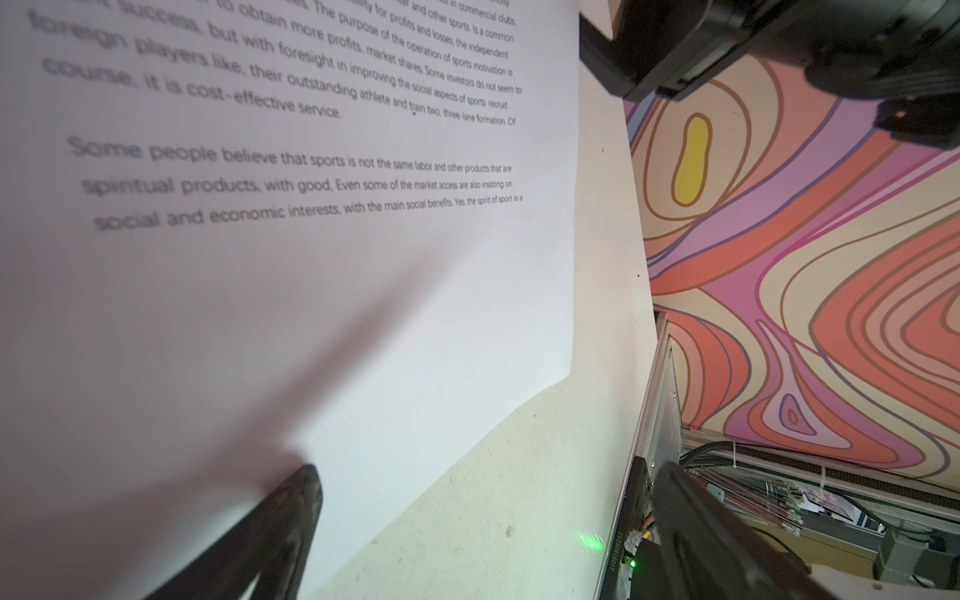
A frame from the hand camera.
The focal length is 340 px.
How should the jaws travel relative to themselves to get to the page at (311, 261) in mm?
Left: 47 mm, up: 53 mm, forward: 28 mm.
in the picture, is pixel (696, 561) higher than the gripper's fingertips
No.
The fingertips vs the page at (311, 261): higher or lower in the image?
Lower.
